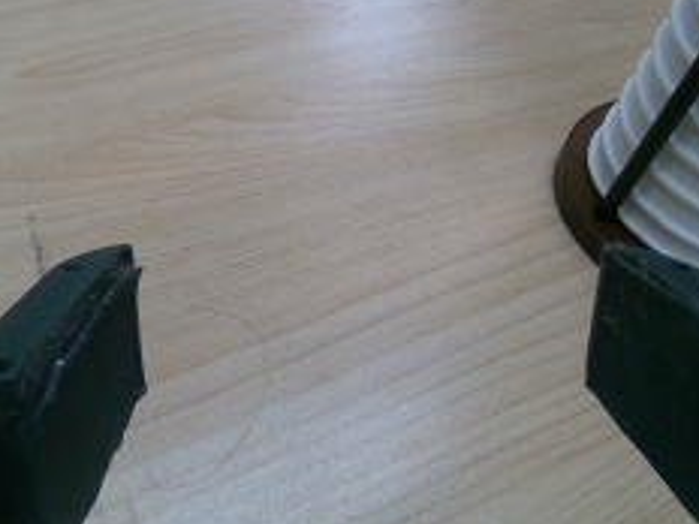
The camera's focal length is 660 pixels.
Prompt: Which is closer: point (200, 143), point (281, 362)? Tell me briefly.
Response: It's point (281, 362).

Prompt: How far does point (170, 426) lie from the point of view of this shot? Tell me briefly.
Response: Approximately 19.3 centimetres.

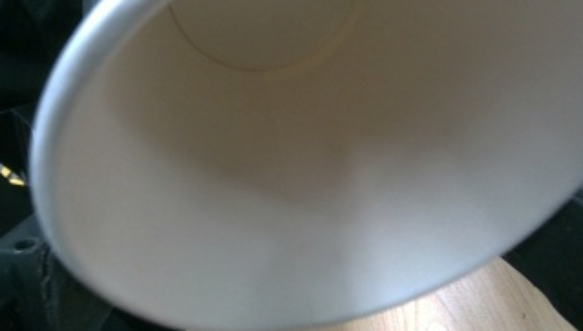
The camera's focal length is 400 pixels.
Prompt: Which is closer: point (402, 125), point (13, 39)? Tell me briefly.
Response: It's point (402, 125).

Prompt: How far does point (415, 233) lie from the point of view of this shot? Tell me briefly.
Response: Approximately 9.4 centimetres.

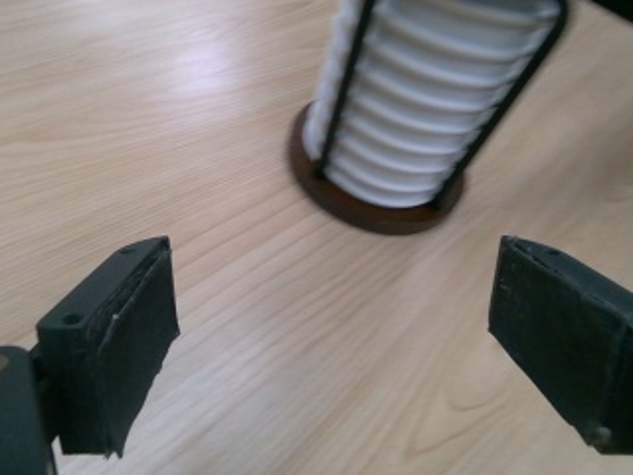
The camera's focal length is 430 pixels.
Prompt: Which is closer: point (481, 187), point (58, 280)? Tell me briefly.
Response: It's point (58, 280).

Prompt: How far does point (574, 107) lie from the point of view of this shot? Tell me briefly.
Response: Approximately 35.1 centimetres.

